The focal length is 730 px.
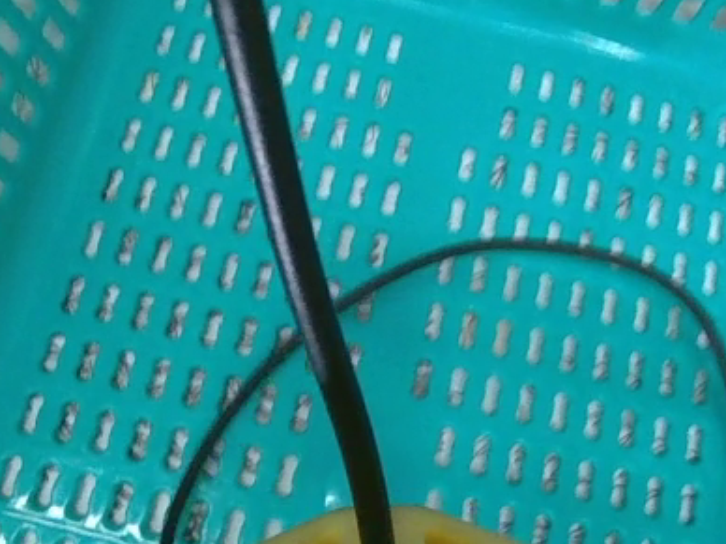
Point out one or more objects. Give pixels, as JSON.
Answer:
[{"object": "black cable", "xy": [279, 249]}]

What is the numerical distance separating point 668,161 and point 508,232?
5.3cm

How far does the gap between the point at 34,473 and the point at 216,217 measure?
7.6 centimetres

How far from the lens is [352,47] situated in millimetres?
206

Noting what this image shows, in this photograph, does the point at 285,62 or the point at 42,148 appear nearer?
the point at 42,148

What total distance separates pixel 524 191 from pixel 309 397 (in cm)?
8.1

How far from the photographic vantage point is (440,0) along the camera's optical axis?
8.24 inches

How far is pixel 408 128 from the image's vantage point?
0.661ft

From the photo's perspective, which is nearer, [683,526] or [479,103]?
[683,526]

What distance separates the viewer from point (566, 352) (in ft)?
0.619

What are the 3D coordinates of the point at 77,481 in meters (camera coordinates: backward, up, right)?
(-0.172, -0.049, -0.067)

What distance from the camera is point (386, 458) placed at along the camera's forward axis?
0.178 metres

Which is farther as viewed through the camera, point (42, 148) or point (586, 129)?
point (586, 129)

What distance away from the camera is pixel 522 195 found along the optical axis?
0.199m

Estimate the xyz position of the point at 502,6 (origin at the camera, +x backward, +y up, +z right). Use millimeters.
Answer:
(-209, 76, 40)

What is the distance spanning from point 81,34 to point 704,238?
0.577ft

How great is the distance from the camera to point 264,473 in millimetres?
175

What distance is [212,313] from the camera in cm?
18.5
